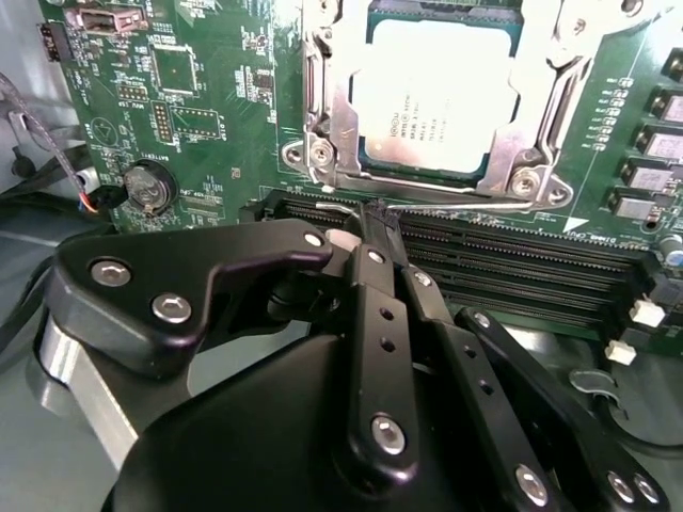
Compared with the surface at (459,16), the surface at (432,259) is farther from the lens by 0.05 m.
